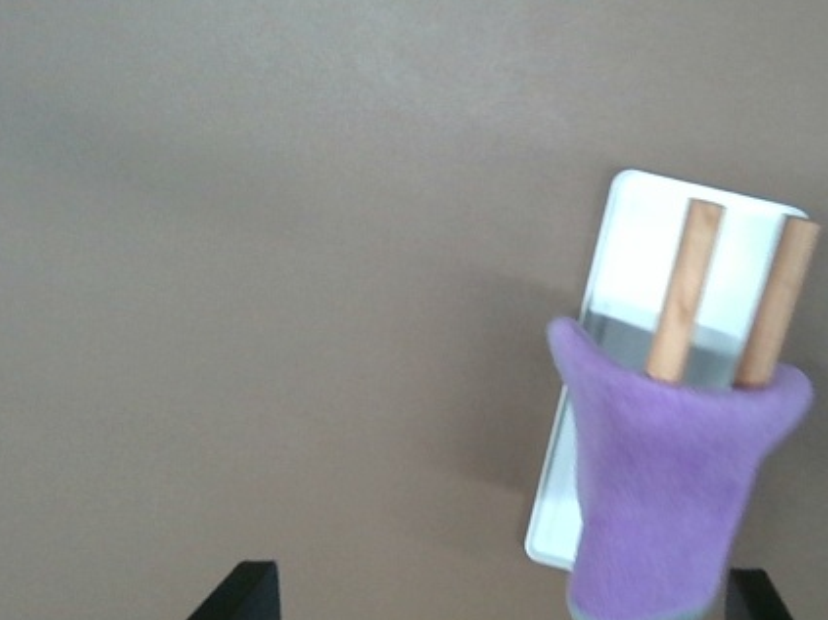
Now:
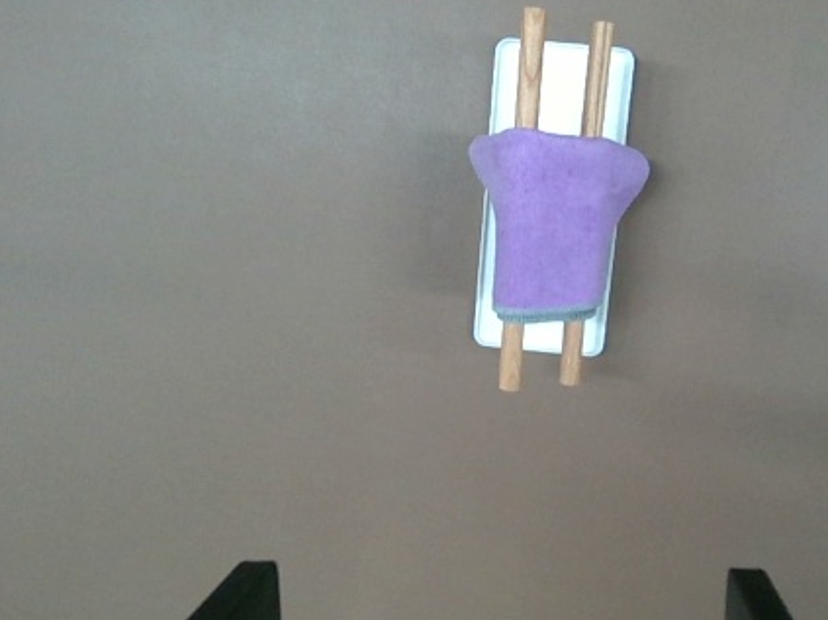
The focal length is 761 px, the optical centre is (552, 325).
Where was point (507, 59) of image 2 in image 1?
[631, 200]
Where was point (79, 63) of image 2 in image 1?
[35, 114]
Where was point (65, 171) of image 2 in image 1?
[8, 253]
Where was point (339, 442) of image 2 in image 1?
out of view
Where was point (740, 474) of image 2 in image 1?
out of view
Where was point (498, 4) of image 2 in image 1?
[626, 118]
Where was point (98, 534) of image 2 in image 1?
out of view
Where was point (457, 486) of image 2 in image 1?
out of view
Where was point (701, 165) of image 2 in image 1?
out of view
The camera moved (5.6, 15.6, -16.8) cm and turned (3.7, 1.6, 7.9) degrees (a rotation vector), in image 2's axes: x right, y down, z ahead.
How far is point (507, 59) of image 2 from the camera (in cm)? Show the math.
In image 1: (631, 200)
Lens distortion: small
Without the rotation = (631, 200) rotated by (-3.7, -1.6, -7.9) degrees = (595, 242)
Disparity in y = 242 - 59 = 183 px
Pixels from centre = 242 - 325 = -83 px
Depth = (focal length * move down - pixels from centre * move ahead) / disparity = (761 * 15.6 - (-83) * (-16.8)) / 183 = (11871.6 - 1394.4) / 183 = 10477.2 / 183 = 57.3 cm
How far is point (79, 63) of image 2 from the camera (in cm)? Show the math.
In image 1: (35, 114)
Lens distortion: small
Without the rotation = (35, 114) rotated by (-3.7, -1.6, -7.9) degrees = (-11, 237)
Disparity in y = 237 - 63 = 174 px
Pixels from centre = 237 - 325 = -88 px
Depth = (focal length * move down - pixels from centre * move ahead) / disparity = (761 * 15.6 - (-88) * (-16.8)) / 174 = (11871.6 - 1478.4) / 174 = 10393.2 / 174 = 59.7 cm
